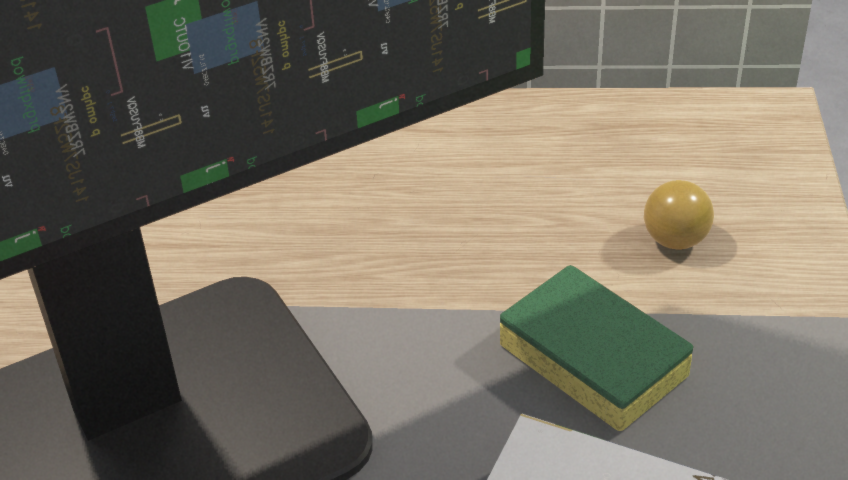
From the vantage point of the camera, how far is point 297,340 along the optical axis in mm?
788

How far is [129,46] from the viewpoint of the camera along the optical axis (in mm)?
593

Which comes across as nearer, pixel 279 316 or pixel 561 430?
pixel 561 430

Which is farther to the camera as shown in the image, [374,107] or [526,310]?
[526,310]

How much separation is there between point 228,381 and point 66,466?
0.326 ft

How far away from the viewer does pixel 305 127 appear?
671mm

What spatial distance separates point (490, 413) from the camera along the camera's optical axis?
755 millimetres

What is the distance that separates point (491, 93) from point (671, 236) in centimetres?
17.1

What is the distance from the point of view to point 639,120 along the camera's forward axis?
946mm

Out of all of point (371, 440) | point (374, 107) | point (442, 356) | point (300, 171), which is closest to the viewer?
point (374, 107)

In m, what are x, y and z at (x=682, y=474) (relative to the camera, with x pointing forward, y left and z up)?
(0.675, -0.129, -0.117)

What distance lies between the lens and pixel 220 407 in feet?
2.470

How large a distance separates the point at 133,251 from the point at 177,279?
0.561 ft

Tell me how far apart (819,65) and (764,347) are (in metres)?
1.877

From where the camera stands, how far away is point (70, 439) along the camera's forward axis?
740 mm

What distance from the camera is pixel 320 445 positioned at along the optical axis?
0.730 m

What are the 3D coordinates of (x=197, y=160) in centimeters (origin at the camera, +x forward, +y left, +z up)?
(64.9, 10.8, 3.8)
